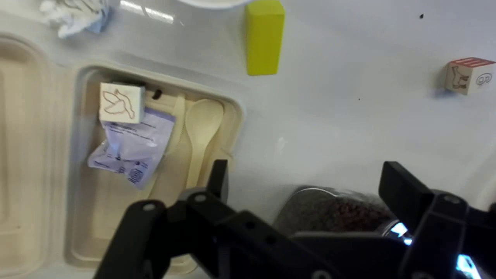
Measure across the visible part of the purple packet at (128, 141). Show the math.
Physical size ~ 5.4 cm
Edges: (105, 133), (163, 154)
Apparent size = sqrt((163 - 105)**2 + (154 - 133)**2) = 62 px
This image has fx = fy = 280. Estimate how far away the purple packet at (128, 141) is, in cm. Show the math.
Depth = focal length * physical size / apparent size = 280 * 5.4 / 62 = 24.4 cm
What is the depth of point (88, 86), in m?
0.234
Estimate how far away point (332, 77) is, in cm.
29.1
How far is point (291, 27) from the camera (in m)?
0.260
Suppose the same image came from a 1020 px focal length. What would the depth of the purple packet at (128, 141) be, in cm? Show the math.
Depth = focal length * physical size / apparent size = 1020 * 5.4 / 62 = 88.8 cm
